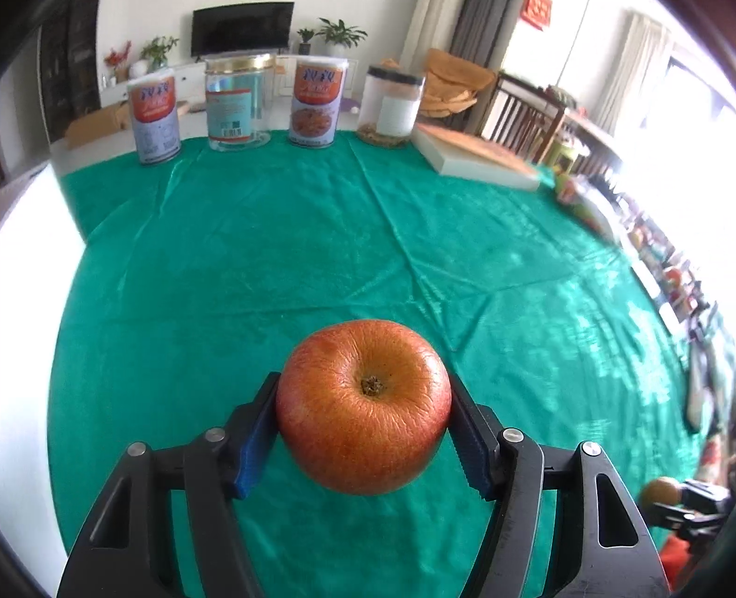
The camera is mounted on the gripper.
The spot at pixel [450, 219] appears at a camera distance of 29.4 centimetres.
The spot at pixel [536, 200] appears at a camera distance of 40.4 centimetres.
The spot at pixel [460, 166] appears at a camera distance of 35.9 centimetres.
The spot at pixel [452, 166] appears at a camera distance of 35.6 centimetres.
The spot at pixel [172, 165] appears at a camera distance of 26.7 centimetres.
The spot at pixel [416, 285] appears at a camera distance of 22.4 centimetres.
